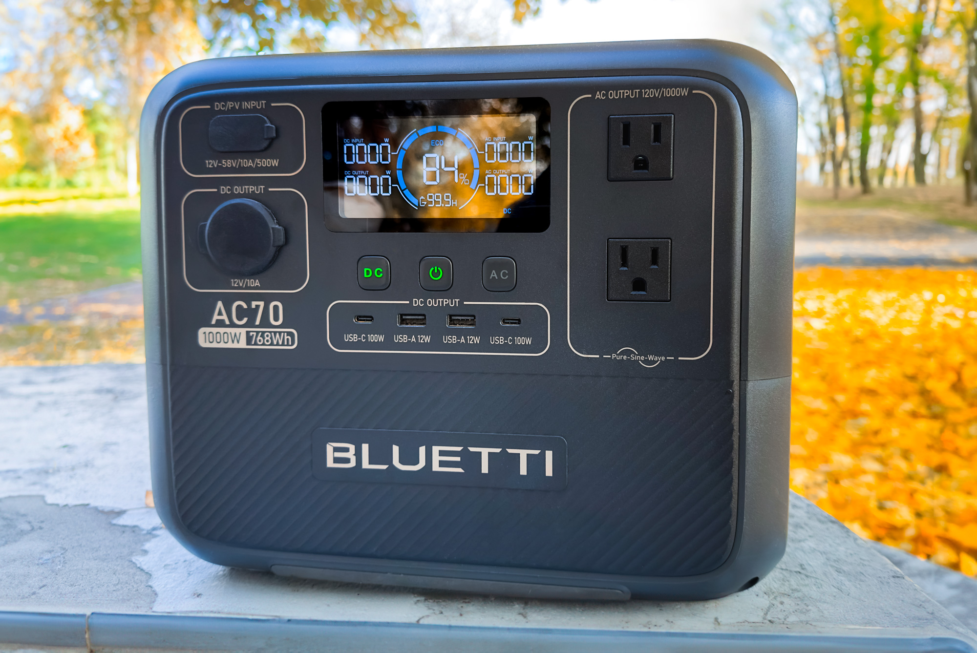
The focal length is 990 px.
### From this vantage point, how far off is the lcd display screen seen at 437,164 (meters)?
Roughly 0.486 meters

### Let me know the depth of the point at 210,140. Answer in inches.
Roughly 19.7 inches

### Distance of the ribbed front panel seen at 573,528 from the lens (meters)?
Roughly 0.484 meters

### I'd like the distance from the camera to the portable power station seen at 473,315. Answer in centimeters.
Roughly 48.5 centimeters

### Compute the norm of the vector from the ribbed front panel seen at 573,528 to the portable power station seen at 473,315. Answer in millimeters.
Roughly 116 millimeters

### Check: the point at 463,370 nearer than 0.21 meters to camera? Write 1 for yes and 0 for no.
0

